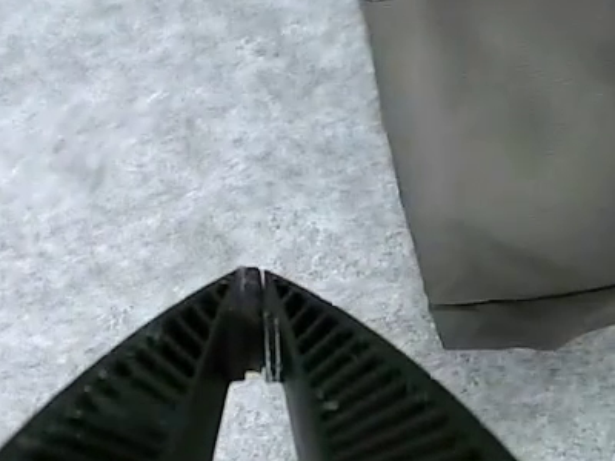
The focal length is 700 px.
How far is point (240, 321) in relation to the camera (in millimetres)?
122

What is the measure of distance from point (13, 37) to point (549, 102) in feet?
0.530

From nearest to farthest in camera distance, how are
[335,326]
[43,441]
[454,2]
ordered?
1. [43,441]
2. [335,326]
3. [454,2]

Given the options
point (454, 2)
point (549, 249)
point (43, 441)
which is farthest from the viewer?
point (549, 249)

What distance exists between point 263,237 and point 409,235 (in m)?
0.048

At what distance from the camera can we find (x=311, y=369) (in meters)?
0.104

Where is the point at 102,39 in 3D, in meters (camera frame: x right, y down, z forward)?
(-0.060, -0.056, 0.201)

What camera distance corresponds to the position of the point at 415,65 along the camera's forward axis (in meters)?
0.207

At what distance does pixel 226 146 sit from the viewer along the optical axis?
21.7cm

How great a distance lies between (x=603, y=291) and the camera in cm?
24.1

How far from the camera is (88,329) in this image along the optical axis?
245 millimetres

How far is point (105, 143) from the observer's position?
0.705 feet

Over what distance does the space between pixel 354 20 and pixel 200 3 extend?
0.045m

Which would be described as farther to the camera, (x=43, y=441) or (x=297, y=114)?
(x=297, y=114)

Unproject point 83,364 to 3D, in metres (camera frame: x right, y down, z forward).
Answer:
(-0.080, 0.048, 0.252)

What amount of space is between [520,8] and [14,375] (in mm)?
210

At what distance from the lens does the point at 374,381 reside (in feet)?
0.326

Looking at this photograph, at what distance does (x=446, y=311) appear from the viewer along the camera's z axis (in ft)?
0.798

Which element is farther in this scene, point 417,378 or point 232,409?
point 232,409

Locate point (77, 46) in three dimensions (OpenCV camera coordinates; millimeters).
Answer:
(-68, -54, 201)

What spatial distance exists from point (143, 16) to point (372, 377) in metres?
0.140

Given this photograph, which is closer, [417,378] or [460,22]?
[417,378]
